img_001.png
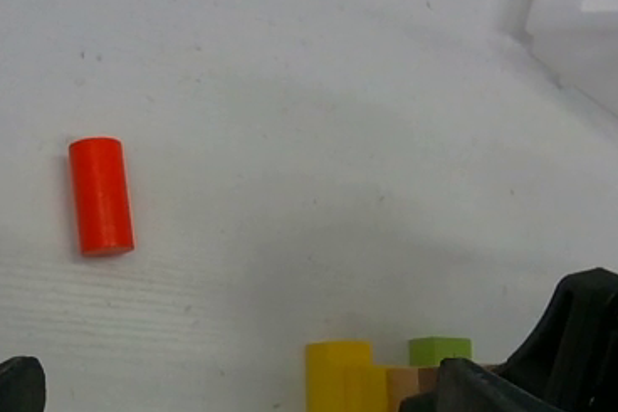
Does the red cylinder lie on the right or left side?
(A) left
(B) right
(A)
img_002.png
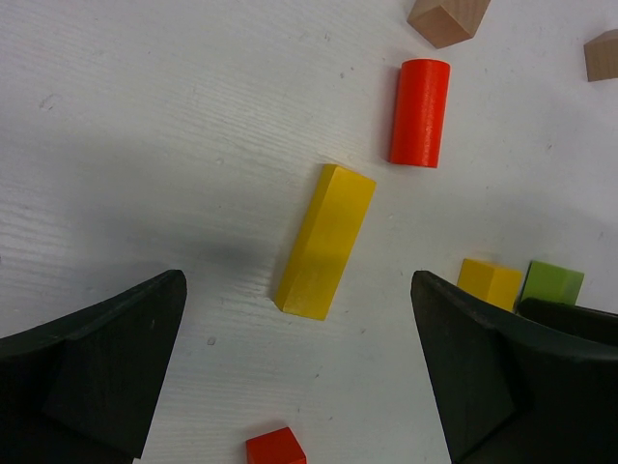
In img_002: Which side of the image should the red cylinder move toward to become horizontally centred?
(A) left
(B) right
(A)
